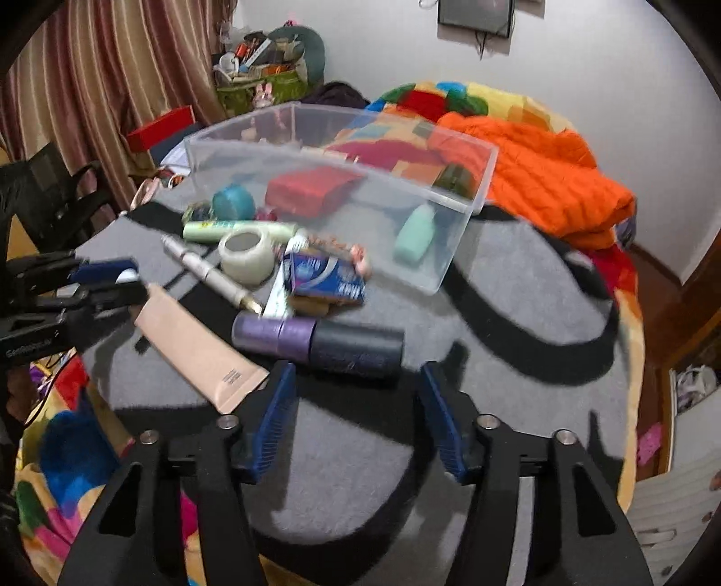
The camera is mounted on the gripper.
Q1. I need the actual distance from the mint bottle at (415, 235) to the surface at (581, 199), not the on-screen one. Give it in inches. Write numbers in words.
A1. seventeen inches

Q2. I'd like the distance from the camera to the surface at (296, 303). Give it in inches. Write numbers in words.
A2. six inches

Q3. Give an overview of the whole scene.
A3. A clear plastic bin stands on a grey and black cloth, with a purple and black cylinder, a pinkish tube and other small items in front of it. Bright orange fabric and a colourful blanket are piled behind it, and striped curtains hang at the left. Black gripper jaws reach in from the bottom, and another black gripper is at the left edge.

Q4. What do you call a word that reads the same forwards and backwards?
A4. A palindrome

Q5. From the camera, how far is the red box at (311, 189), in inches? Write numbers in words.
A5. seven inches

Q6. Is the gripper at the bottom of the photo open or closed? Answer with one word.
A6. Open

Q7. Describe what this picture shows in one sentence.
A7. A robot gripper is held over a grey and black patterned cloth where small toiletry-like items lie beside a clear plastic bin.

